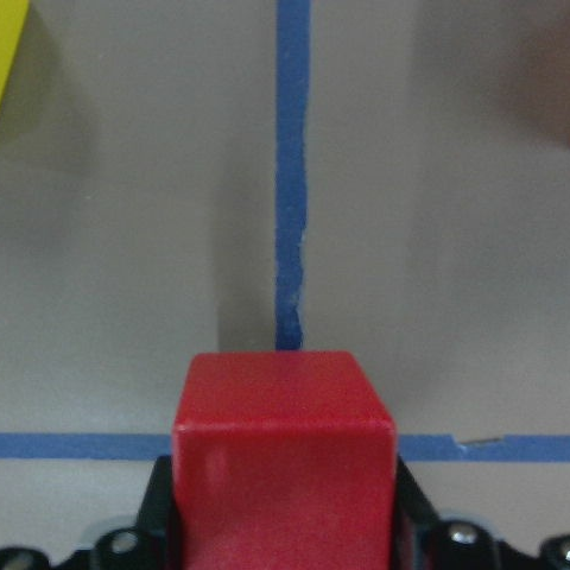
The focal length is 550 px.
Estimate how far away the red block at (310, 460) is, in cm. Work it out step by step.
Real span ≈ 5.1 cm
Opposite edges: (173, 460), (394, 460)
Span in the image = 394 − 173 = 221 px
Depth = focal length × real span ÷ span in the image = 550 × 5.1 ÷ 221 = 12.7 cm
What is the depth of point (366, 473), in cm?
12.6
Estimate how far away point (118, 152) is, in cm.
17.5
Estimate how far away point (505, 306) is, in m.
0.176
